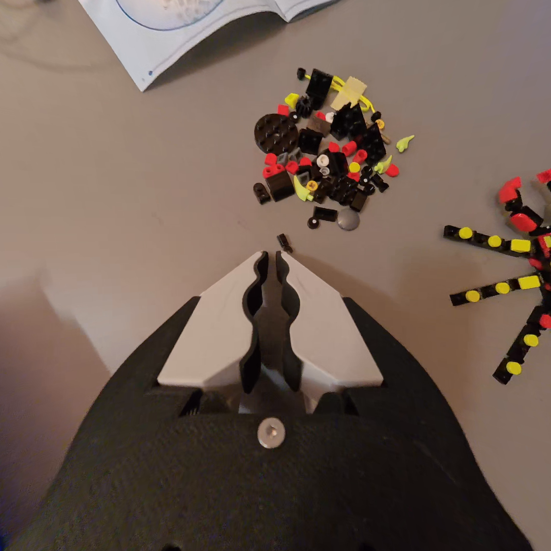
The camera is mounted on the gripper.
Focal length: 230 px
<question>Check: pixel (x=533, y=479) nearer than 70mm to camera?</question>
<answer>No</answer>
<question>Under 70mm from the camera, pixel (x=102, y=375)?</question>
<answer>No</answer>
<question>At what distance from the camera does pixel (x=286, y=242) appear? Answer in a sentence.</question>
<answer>Pixel (x=286, y=242) is at a depth of 156mm.</answer>
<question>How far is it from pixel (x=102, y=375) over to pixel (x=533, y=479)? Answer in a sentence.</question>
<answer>The vector from pixel (x=102, y=375) to pixel (x=533, y=479) has a length of 283mm.</answer>
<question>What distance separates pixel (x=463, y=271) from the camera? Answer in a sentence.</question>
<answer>Looking through the camera, pixel (x=463, y=271) is about 170mm away.</answer>
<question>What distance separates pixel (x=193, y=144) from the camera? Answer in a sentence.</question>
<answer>The estimated depth of pixel (x=193, y=144) from the camera is 163mm.</answer>
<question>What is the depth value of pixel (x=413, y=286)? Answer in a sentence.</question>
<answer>The distance between the camera and pixel (x=413, y=286) comes out to 164mm.</answer>
